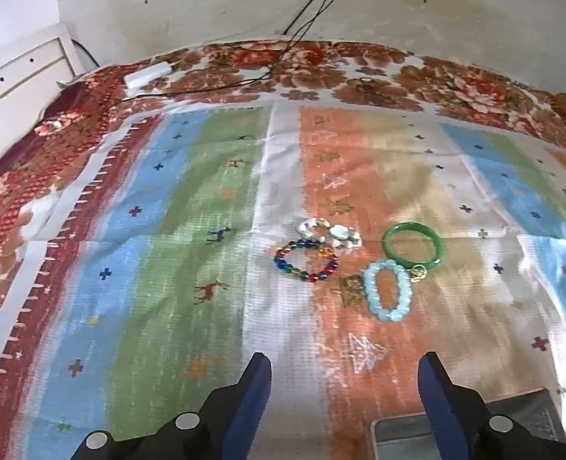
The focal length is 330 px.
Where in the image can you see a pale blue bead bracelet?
(387,290)

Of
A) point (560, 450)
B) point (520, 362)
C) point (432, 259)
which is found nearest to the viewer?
point (560, 450)

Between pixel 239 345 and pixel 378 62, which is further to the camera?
pixel 378 62

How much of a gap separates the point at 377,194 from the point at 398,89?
1.645 ft

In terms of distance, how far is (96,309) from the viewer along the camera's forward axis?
11.56 inches

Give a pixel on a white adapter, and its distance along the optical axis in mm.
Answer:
(148,74), 828 mm

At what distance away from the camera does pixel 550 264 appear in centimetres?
33.4

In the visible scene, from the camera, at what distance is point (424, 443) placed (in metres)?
0.19

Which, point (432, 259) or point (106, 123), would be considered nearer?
point (432, 259)

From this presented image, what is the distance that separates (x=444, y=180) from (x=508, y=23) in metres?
0.85

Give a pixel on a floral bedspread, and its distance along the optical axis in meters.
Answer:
[471,85], 0.798 meters

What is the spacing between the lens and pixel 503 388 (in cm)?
21.5

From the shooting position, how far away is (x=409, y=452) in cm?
18.5

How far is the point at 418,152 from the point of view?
0.53m

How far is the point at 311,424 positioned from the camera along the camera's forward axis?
0.21 meters

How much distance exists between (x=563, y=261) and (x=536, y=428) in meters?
0.31

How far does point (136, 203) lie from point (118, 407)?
28.4cm

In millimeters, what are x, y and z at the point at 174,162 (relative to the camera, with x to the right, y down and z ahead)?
(-178, -112, 503)

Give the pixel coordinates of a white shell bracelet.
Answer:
(330, 234)

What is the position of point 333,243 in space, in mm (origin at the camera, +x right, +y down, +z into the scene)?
(56, 15, 360)

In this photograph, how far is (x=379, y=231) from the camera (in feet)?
1.24

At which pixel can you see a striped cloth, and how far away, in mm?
(153, 259), 344 mm

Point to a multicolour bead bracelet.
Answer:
(307,261)
